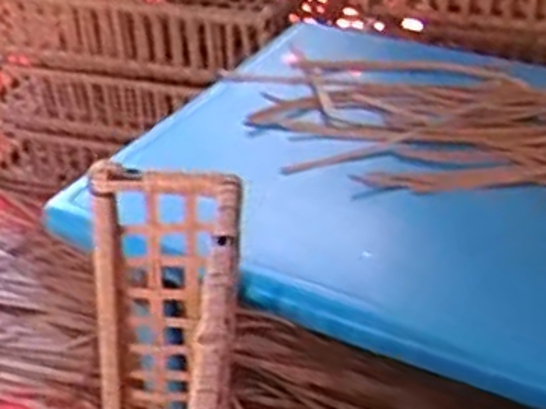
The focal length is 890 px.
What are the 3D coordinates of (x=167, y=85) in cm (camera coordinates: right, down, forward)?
(-20.5, -23.2, 176.2)

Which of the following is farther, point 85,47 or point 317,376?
point 85,47

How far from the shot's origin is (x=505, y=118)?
1.156 meters

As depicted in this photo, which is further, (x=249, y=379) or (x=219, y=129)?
(x=249, y=379)

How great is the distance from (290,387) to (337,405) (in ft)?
0.288

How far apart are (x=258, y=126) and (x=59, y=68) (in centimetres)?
84.2

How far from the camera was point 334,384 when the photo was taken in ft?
4.445

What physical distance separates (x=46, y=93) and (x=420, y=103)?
103.3 centimetres

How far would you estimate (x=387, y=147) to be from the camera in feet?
3.642

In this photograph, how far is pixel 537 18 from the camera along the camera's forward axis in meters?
1.375

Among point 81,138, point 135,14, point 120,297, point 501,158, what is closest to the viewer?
point 120,297

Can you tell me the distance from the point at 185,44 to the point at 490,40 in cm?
59.8

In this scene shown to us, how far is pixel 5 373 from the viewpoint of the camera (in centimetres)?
159.4

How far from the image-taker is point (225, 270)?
709 mm

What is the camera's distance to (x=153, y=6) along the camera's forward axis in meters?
1.667

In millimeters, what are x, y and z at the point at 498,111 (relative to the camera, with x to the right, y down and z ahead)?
(296, -123, 1158)

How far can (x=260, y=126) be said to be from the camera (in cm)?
117.2

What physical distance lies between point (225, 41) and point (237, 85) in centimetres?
39.8

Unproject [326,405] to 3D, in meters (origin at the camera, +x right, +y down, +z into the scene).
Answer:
(0.082, 0.305, 1.345)

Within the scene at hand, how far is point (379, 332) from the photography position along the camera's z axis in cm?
83.3

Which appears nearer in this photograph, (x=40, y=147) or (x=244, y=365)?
(x=244, y=365)

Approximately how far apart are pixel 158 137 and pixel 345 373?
1.493ft

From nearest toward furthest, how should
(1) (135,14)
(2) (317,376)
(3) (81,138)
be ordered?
(2) (317,376)
(1) (135,14)
(3) (81,138)
